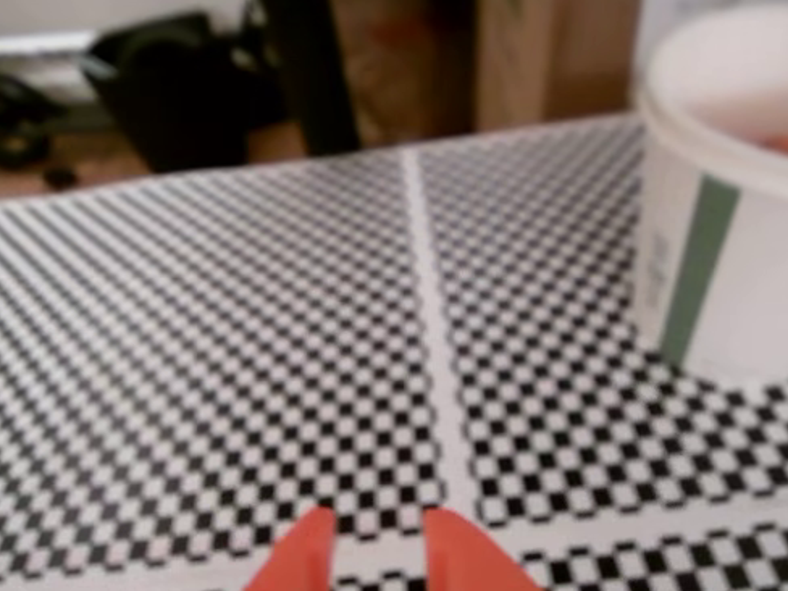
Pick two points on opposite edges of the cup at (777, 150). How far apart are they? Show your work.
Physical size ~ 12.2 cm
Opposite edges: (777, 4), (777, 378)
Size in pixels = 378 - 4 = 374 px
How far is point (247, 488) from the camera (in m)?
0.181
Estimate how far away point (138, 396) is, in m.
0.206
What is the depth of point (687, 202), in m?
0.159
